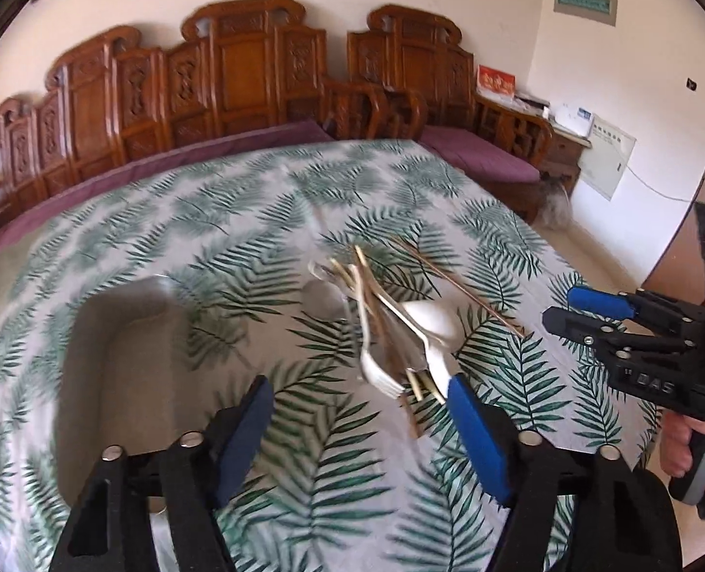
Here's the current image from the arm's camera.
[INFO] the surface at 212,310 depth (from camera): 28 centimeters.
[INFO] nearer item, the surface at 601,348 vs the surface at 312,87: The surface at 601,348.
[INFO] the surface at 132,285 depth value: 23 centimeters.
